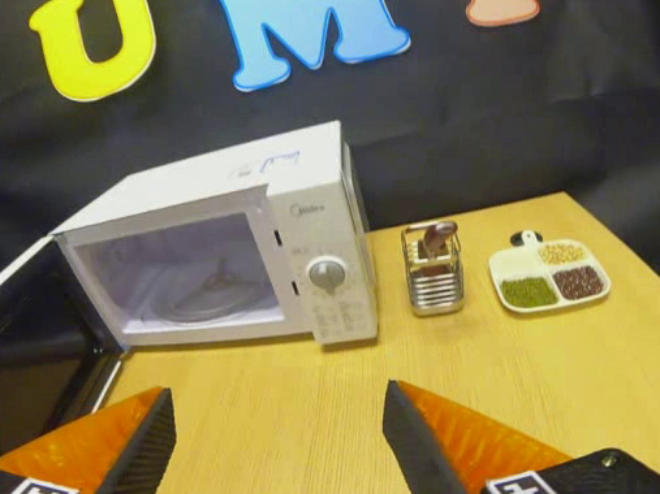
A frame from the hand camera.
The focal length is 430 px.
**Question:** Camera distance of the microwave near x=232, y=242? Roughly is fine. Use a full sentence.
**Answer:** From where the picture was taken, the microwave near x=232, y=242 is about 58 centimeters away.

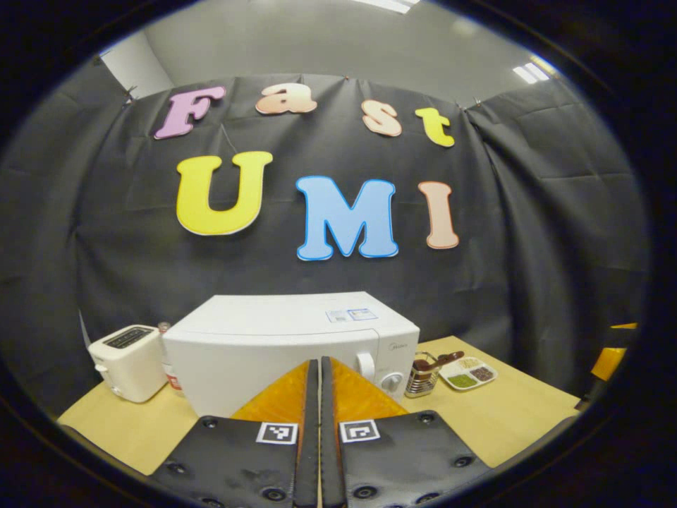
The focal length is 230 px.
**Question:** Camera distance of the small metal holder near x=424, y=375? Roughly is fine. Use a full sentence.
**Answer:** From where the picture was taken, the small metal holder near x=424, y=375 is about 43 centimeters away.

